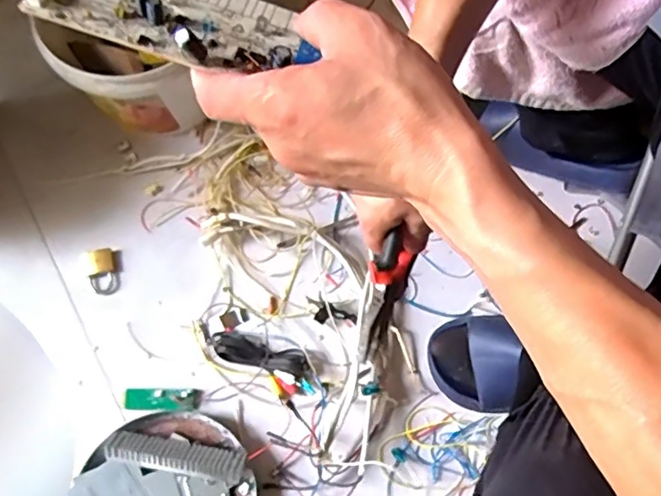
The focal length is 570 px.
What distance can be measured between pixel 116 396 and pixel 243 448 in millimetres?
163

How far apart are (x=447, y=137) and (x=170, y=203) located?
1.987ft

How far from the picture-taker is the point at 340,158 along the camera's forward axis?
26.0 cm

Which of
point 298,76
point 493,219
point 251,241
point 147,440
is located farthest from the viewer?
point 251,241

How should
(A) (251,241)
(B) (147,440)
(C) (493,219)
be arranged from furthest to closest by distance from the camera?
(A) (251,241)
(B) (147,440)
(C) (493,219)

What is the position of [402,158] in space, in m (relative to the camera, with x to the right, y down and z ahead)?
(0.032, -0.039, 0.249)

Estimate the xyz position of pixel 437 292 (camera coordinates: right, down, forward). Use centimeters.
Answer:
(14.3, 5.9, 75.0)

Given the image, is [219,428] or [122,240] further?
[122,240]

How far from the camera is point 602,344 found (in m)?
0.21

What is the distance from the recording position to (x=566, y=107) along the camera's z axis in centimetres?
60.8

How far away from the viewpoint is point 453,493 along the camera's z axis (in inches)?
26.03

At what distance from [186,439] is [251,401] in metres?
0.08

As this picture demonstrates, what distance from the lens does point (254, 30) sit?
31.5 cm

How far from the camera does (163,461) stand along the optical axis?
2.128 ft

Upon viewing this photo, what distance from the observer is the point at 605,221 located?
2.500 ft

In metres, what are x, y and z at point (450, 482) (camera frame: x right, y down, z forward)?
(0.142, 0.276, 0.664)

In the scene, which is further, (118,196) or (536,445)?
(118,196)

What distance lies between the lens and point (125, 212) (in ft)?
2.58

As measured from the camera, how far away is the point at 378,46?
24.8 centimetres

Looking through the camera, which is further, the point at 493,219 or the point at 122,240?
the point at 122,240

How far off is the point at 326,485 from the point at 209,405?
0.17 meters

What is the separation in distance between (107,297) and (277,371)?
24.3 centimetres

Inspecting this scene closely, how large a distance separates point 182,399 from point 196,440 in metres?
0.05
